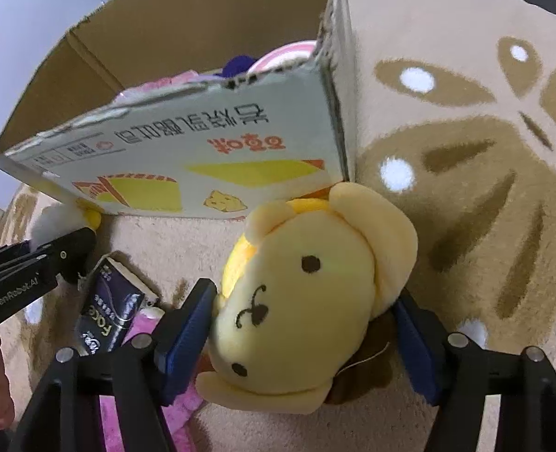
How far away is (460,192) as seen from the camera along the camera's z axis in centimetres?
13.9

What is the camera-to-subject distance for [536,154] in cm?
12.7

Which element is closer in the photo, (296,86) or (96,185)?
(296,86)

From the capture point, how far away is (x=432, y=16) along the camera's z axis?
0.203 metres

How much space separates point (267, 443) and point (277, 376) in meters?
0.073

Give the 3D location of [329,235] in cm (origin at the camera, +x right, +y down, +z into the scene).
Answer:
(1.7, 0.3, 9.5)

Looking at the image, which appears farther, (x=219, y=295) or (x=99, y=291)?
(x=99, y=291)

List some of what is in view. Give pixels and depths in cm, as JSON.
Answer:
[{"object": "yellow plush dog", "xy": [305, 295], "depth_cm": 8.9}]

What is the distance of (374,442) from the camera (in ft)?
0.356

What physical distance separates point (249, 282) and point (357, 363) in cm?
7.4

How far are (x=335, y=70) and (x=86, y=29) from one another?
258mm

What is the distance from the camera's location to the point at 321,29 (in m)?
0.058

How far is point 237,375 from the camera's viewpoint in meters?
0.094

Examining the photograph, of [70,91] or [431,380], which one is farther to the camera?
[70,91]

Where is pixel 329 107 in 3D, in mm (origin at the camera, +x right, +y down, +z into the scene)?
(13, -30, 69)

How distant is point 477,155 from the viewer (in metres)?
0.142

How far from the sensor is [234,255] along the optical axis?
0.378 feet

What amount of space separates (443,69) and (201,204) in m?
0.203
